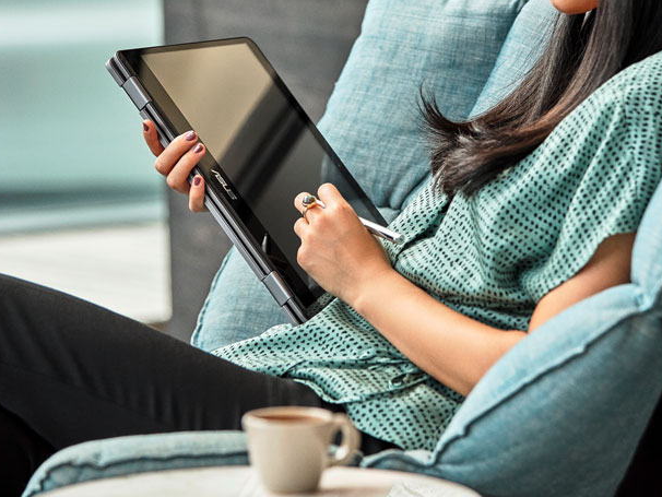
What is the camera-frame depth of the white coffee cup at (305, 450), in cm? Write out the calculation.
Opposite edges: (246, 444), (360, 444)
True span across the line of sight ≈ 10.1 cm
Span in pixels = 360 - 246 = 114 px
Focal length ≈ 2750 px
Distance = focal length * true span / span in pixels = 2750 * 10.1 / 114 = 243.6 cm
